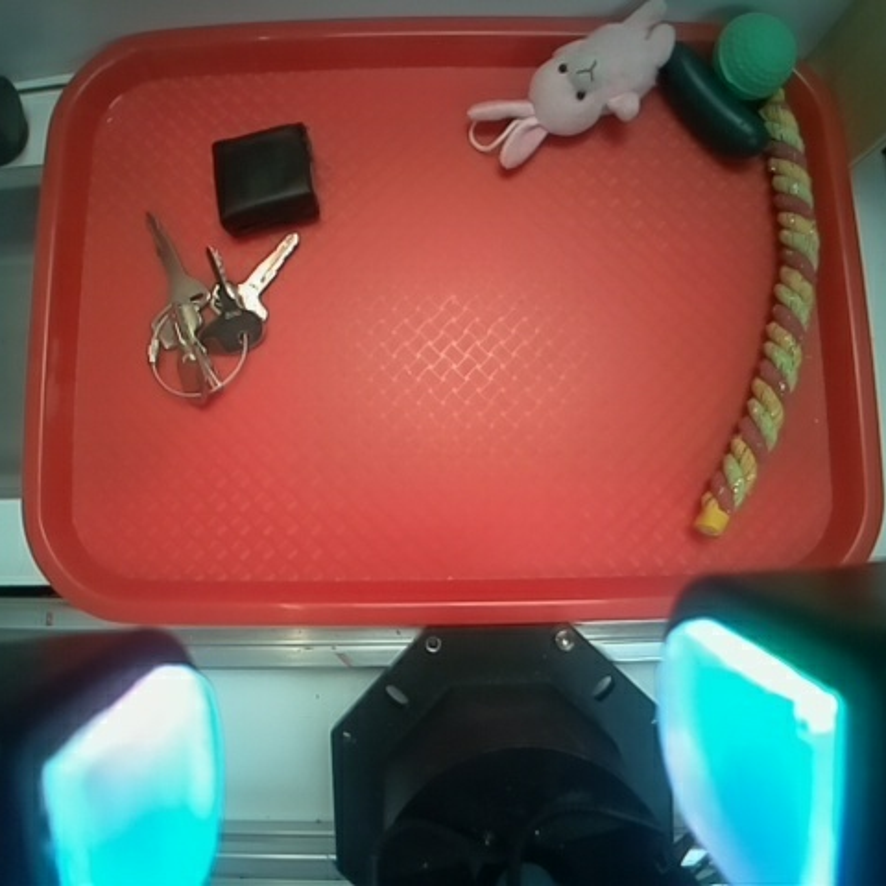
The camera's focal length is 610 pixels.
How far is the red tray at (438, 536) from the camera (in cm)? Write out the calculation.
Actual size ≈ 41.1 cm
Opposite edges: (31, 327), (864, 317)
Apparent size = sqrt((864 - 31)^2 + (327 - 317)^2) = 833 px
Distance = focal length * actual size / apparent size = 610 * 41.1 / 833 = 30.1 cm
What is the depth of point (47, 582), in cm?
28.9
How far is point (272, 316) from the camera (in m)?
0.301
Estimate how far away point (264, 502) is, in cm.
29.3
